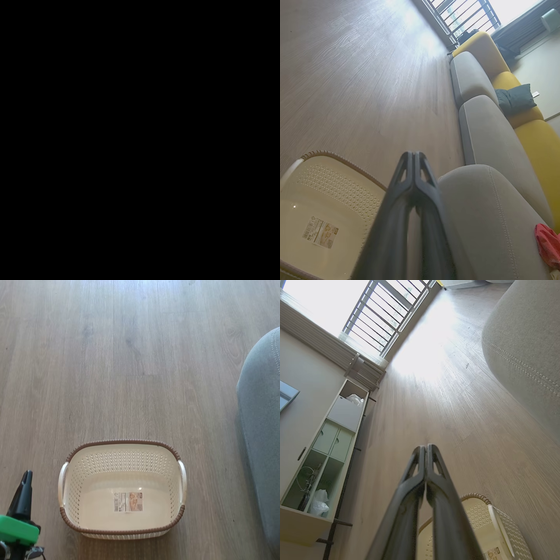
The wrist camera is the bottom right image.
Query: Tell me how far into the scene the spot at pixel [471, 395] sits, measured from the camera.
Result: Close to 923 millimeters.
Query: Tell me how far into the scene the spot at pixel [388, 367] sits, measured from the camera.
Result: Close to 3200 millimeters.
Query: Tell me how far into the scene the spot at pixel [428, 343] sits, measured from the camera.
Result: Close to 1978 millimeters.
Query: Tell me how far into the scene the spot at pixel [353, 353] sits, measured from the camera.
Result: Close to 3191 millimeters.
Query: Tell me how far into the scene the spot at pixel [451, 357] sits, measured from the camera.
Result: Close to 1325 millimeters.
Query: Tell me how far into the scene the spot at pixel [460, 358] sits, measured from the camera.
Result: Close to 1216 millimeters.
